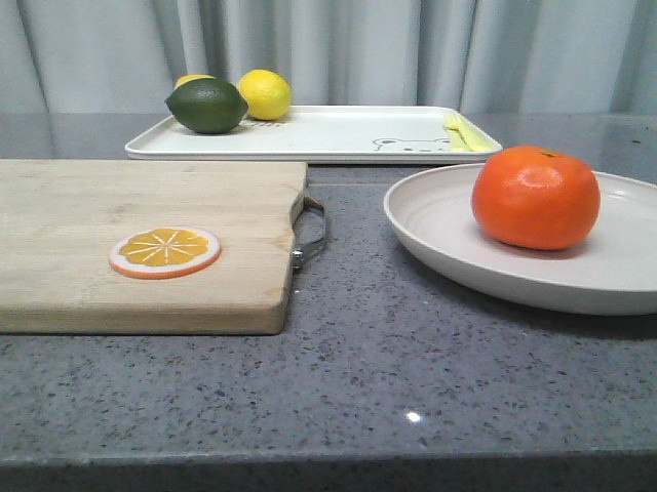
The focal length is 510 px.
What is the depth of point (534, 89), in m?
0.809
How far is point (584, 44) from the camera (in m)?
0.755
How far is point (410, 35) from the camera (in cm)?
71.5
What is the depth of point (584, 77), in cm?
76.5
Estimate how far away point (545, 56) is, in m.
0.787
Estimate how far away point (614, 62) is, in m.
0.745
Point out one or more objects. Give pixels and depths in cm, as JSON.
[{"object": "orange mandarin", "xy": [527, 196], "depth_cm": 28.0}, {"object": "beige round plate", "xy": [431, 212], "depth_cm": 36.3}, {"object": "green lime", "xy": [204, 106], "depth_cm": 57.3}, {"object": "grey curtain", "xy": [58, 56], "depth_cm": 73.8}]
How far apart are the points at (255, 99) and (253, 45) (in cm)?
14.6
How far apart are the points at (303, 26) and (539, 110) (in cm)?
39.6
